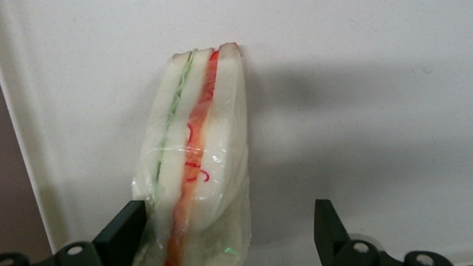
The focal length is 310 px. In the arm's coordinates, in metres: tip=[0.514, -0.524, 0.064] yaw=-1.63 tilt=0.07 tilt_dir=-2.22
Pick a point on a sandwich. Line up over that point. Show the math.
Sandwich: pixel (194, 174)
Going straight down, the gripper lands at: (233, 205)
Gap right in the picture ≈ -0.017 m
Gap up in the picture ≈ 0.027 m
Picture right, in the arm's axes = (cos(yaw), sin(yaw)) = (cos(-1.63), sin(-1.63)) = (-0.059, -0.998)
Picture up, in the arm's axes = (-sin(yaw), cos(yaw)) = (0.998, -0.059)
Move = gap right · picture right + gap up · picture up = -0.017 · (-0.059, -0.998) + 0.027 · (0.998, -0.059) = (0.028, 0.015) m
Target = tip + move = (0.514, -0.524) + (0.028, 0.015) = (0.542, -0.509) m
Distance to move = √(0.028² + 0.015²) = 0.032 m
Already lined up (within 0.02 m)? 0.032 ≥ 0.02, so no
